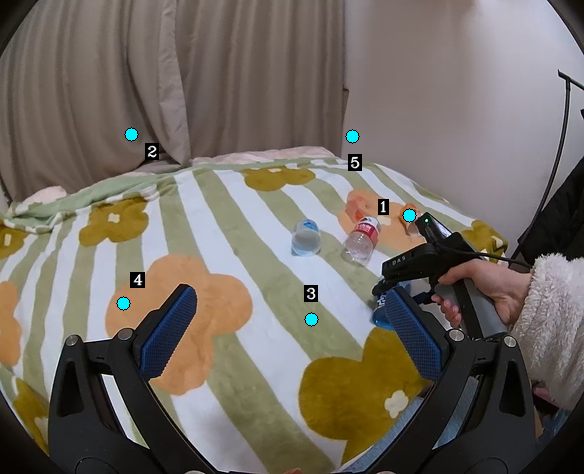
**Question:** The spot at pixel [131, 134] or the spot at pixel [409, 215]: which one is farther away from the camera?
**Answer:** The spot at pixel [131, 134]

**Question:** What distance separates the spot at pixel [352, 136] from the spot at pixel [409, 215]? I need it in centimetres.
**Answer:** Roughly 85.0 cm

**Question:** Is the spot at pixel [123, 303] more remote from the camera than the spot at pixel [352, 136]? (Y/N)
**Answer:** N

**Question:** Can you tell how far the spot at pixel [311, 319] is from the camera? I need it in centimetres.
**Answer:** Roughly 36.7 cm

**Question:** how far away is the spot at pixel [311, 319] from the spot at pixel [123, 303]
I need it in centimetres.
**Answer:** Roughly 37.4 cm

